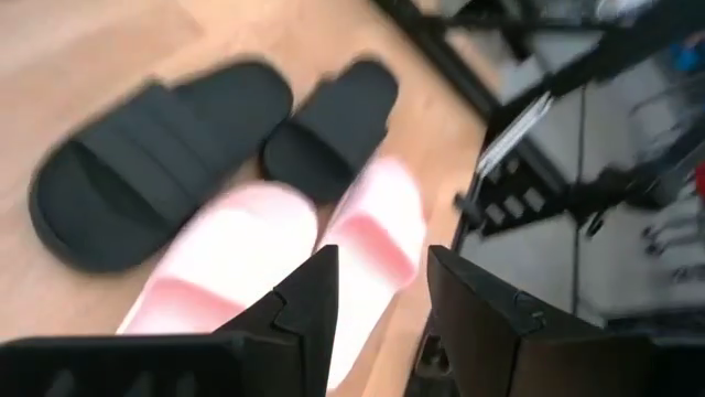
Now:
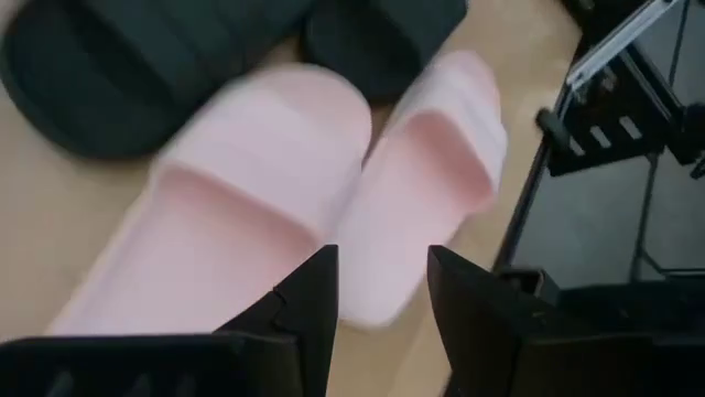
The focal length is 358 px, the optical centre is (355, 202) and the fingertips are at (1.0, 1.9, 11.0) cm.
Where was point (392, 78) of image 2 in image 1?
[333, 185]
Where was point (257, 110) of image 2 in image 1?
[229, 225]
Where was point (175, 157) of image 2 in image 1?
[167, 269]
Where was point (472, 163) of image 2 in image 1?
[396, 252]
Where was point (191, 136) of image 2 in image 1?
[179, 250]
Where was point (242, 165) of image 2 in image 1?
[219, 271]
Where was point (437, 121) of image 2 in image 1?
[367, 222]
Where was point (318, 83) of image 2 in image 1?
[276, 196]
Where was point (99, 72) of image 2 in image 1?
[105, 204]
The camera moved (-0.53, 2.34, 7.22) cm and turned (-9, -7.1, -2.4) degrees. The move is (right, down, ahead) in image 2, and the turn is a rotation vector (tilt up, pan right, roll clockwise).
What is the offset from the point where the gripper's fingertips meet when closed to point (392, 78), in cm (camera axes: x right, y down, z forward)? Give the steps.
Same point in image 1: (333, 185)
Lens distortion: small
With the camera's turn undone = (333, 185) rotated by (9, 7.1, 2.4) degrees = (379, 128)
Shift in y = 128 - 78 = 50 px
Pixels from centre = 128 - 202 = -74 px
Depth = (focal length × move down - pixels from centre × move ahead) / shift = (358 × 2.34 - (-74) × 7.22) / 50 = (837.72 - (-534.28)) / 50 = 1372 / 50 = 27.4 cm
Right of the camera = (x - centre x) × depth / focal length = (392 - 355) × 27.4 / 358 = 2.8 cm
Down from the camera = (y - centre y) × depth / focal length = (78 - 202) × 27.4 / 358 = -9.5 cm
From the fingertips = (right, down, depth) - fingertips = (2.8, -9.5, 27.4) - (1.0, 1.9, 11.0) = (1.8, -11.4, 16.4) cm
Between the fingers? no
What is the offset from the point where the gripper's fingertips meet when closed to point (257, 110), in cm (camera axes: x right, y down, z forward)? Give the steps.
Same point in image 1: (229, 225)
Lens distortion: small
With the camera's turn undone = (229, 225) rotated by (9, 7.1, 2.4) degrees = (277, 165)
Shift in y = 165 - 110 = 55 px
Pixels from centre = 165 - 202 = -37 px
Depth = (focal length × move down - pixels from centre × move ahead) / shift = (358 × 2.34 - (-37) × 7.22) / 55 = (837.72 - (-267.14)) / 55 = 1104.86 / 55 = 20.1 cm
Right of the camera = (x - centre x) × depth / focal length = (257 - 355) × 20.1 / 358 = -5.5 cm
Down from the camera = (y - centre y) × depth / focal length = (110 - 202) × 20.1 / 358 = -5.2 cm
From the fingertips = (right, down, depth) - fingertips = (-5.5, -5.2, 20.1) - (1.0, 1.9, 11.0) = (-6.5, -7.1, 9.1) cm
Between the fingers? no
